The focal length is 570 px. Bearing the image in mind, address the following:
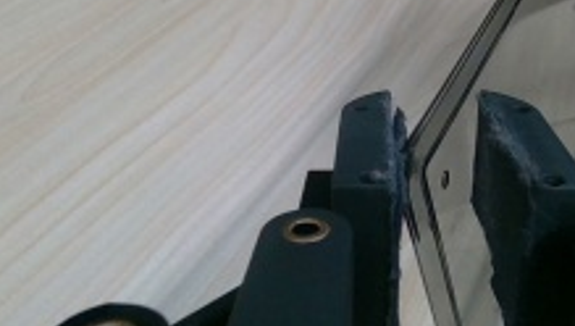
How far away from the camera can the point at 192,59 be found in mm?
319

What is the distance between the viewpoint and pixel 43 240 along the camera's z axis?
24.9 cm

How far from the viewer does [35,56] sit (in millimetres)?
313

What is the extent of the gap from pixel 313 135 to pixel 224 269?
82 mm

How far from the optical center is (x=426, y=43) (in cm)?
34.1

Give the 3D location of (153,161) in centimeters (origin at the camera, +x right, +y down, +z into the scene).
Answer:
(-5.9, -0.1, 27.5)

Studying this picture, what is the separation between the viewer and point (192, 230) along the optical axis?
0.25 metres

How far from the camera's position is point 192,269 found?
24.3 cm

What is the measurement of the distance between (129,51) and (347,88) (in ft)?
0.39

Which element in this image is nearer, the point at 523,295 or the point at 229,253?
the point at 523,295

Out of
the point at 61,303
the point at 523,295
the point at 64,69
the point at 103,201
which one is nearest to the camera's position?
the point at 523,295

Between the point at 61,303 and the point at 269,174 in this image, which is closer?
the point at 61,303

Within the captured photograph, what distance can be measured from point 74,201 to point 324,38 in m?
0.16

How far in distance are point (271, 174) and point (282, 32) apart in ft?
0.34

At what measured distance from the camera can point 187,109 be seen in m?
0.30

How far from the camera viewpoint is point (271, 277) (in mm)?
66

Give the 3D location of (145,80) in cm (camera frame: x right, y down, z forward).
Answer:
(-7.1, -4.3, 30.7)

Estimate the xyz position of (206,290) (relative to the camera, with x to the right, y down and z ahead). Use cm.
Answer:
(-3.0, 4.9, 23.7)

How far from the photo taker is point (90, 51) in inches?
12.52

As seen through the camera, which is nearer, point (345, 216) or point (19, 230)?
point (345, 216)

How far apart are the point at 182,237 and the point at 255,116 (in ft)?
0.24

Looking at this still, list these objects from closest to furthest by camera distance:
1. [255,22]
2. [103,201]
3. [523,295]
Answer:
1. [523,295]
2. [103,201]
3. [255,22]
